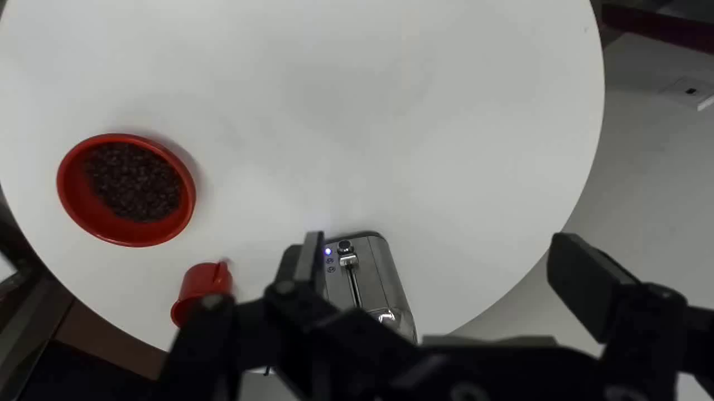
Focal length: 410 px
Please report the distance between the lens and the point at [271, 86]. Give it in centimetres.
Approximately 52.4 cm.
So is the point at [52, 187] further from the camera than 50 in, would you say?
no
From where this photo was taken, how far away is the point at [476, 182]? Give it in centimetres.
Close to 65.4 cm.
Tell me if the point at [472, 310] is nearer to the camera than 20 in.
no
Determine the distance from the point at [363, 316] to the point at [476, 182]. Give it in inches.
~23.3 in
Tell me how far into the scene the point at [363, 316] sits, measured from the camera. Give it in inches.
Close to 3.8 in.
